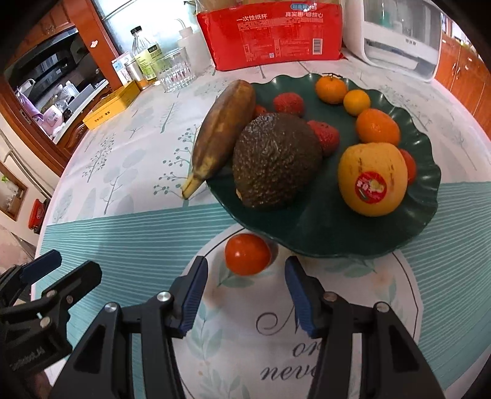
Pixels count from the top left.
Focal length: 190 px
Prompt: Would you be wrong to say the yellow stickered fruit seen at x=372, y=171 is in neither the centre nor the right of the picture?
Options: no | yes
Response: yes

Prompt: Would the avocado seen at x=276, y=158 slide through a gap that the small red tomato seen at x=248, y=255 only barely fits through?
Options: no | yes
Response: no

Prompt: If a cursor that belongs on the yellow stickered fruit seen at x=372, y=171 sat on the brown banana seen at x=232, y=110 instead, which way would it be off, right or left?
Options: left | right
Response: left

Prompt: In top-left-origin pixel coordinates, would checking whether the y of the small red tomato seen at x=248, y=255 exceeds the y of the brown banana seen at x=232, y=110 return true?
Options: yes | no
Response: yes

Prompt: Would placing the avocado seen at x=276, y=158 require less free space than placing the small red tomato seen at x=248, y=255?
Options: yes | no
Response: no

